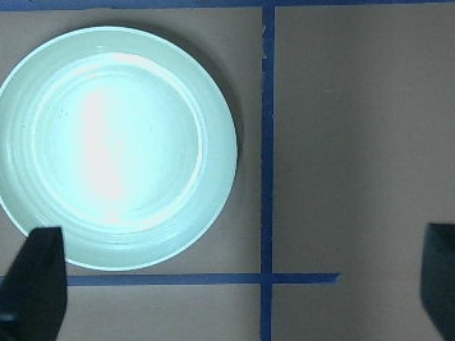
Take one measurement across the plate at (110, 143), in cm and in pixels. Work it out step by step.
Actual size: about 19.7 cm
Edges: (5, 82), (219, 212)
Size in the image = sqrt((219 - 5)^2 + (212 - 82)^2) = 250 px
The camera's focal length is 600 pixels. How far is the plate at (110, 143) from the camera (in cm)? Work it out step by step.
Depth = focal length * actual size / size in the image = 600 * 19.7 / 250 = 47.3 cm
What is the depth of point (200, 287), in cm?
51.8
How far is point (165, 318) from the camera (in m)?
0.524
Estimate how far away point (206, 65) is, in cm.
47.8
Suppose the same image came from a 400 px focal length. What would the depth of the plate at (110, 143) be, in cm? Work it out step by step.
Depth = focal length * actual size / size in the image = 400 * 19.7 / 250 = 31.5 cm
